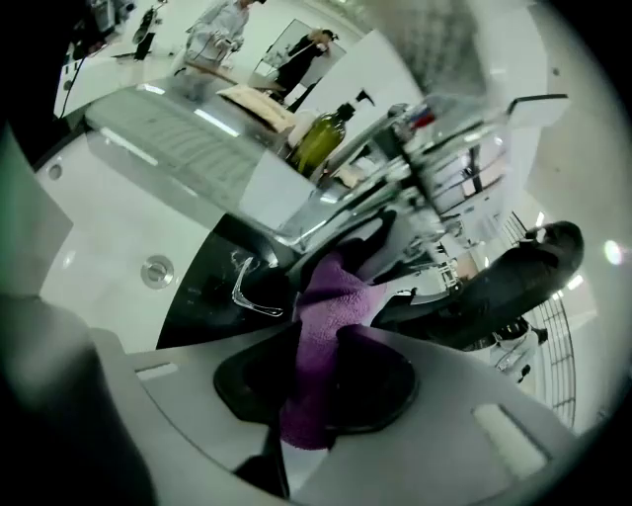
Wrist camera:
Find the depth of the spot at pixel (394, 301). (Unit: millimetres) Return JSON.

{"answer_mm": 607}

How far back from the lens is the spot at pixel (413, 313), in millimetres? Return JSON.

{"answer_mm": 484}

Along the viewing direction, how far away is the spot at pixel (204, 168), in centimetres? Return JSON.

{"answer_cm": 16.9}

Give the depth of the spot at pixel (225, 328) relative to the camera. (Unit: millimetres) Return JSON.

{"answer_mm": 120}

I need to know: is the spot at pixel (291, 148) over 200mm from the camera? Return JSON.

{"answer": true}

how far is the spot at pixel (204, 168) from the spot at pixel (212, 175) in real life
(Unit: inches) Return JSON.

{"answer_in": 0.7}

